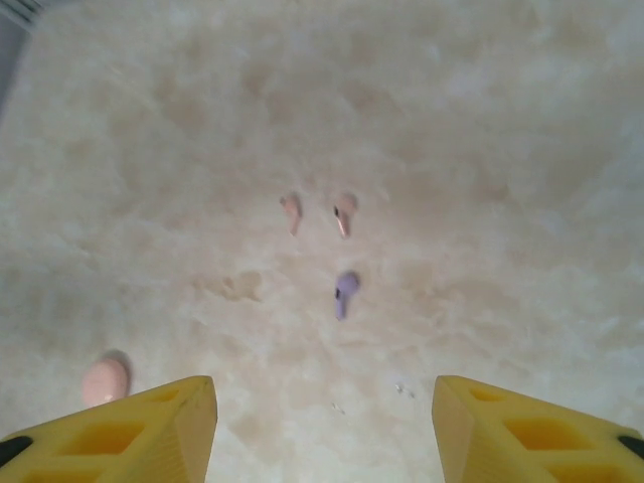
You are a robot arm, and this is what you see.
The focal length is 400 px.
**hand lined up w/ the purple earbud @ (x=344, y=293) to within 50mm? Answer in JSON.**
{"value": false}

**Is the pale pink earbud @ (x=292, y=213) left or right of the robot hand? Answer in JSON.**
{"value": "left"}

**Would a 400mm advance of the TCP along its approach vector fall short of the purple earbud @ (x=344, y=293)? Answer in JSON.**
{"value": false}

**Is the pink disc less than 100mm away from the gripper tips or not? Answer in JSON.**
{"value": false}

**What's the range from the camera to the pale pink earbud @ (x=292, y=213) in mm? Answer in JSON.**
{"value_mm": 340}

